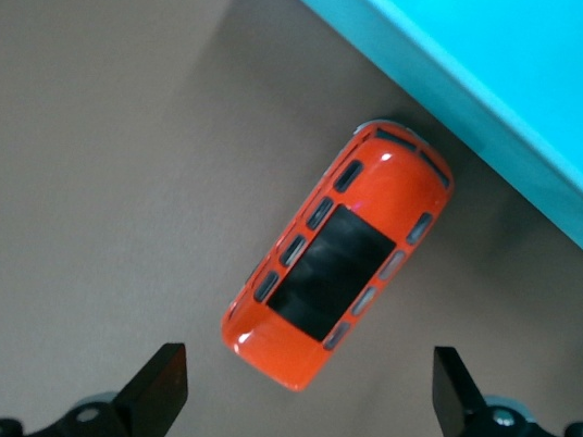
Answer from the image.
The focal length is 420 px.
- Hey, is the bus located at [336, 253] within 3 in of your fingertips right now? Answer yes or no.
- yes
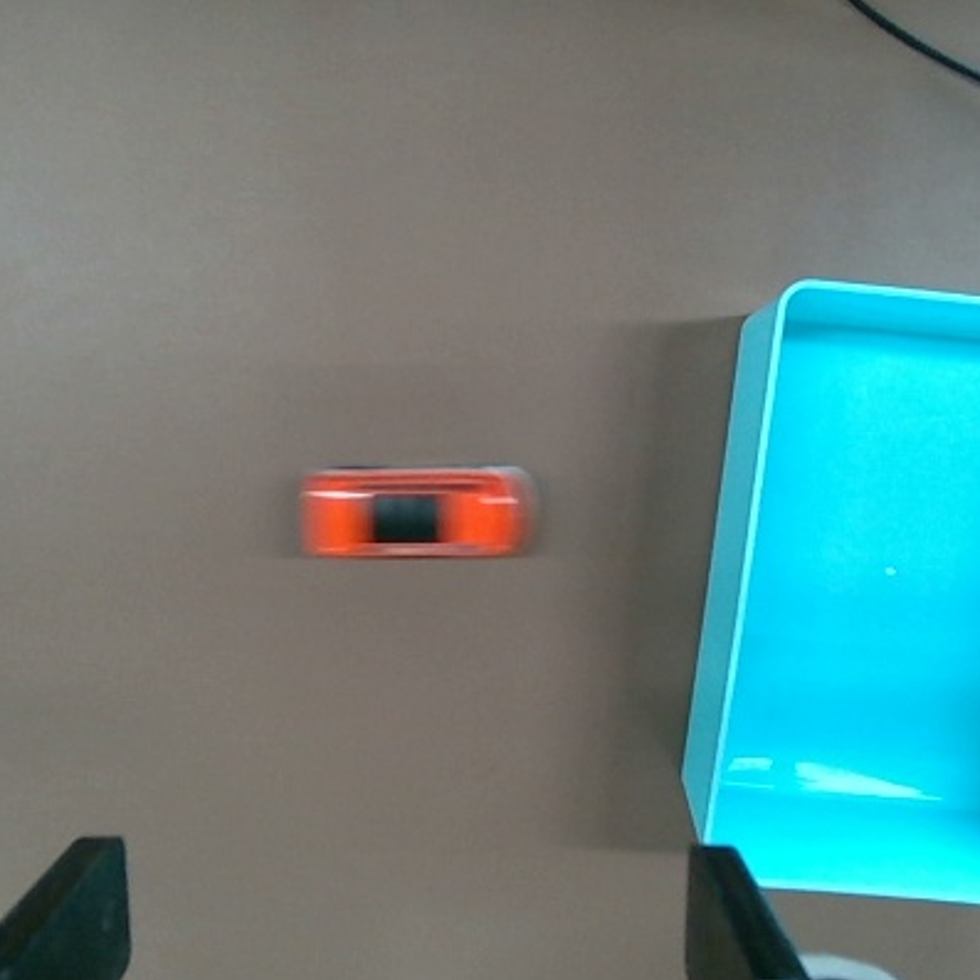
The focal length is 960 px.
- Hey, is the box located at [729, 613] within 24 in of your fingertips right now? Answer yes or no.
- yes
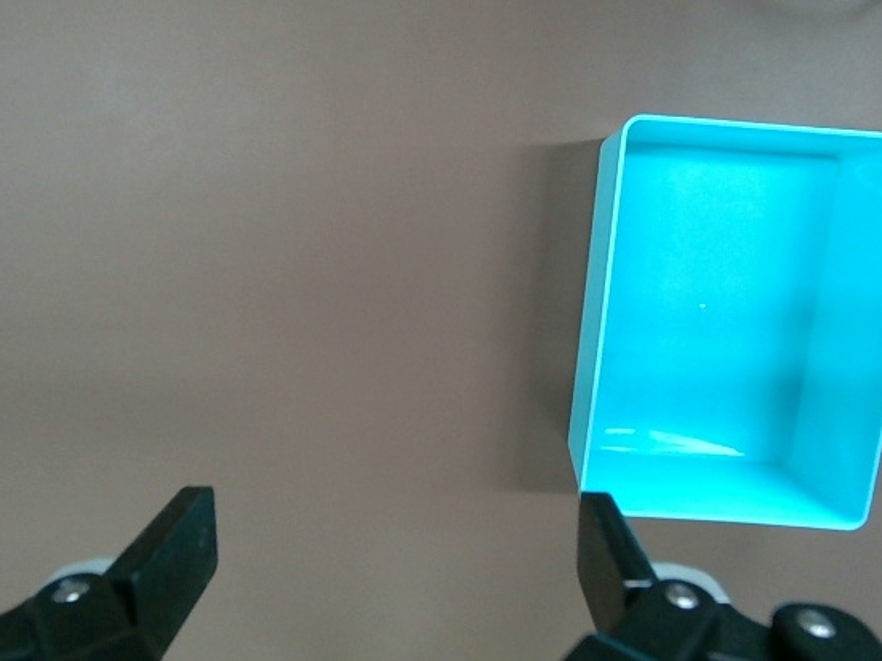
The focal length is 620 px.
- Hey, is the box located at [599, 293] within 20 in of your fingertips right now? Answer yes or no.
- yes
